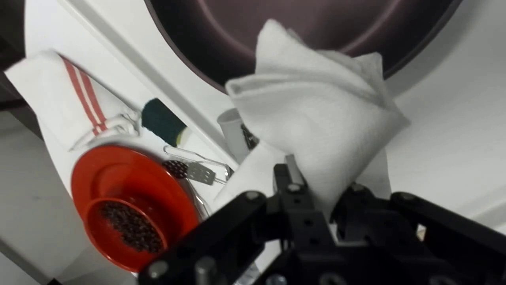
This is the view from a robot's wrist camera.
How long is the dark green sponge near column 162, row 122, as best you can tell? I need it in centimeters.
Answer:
about 6.7 centimeters
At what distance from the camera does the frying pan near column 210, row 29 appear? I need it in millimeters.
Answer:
about 355 millimeters
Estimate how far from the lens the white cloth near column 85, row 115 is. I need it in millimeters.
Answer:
about 430 millimeters
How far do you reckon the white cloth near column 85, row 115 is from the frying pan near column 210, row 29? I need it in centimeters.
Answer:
about 23.2 centimeters
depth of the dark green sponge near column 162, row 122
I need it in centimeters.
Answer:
about 42.4 centimeters
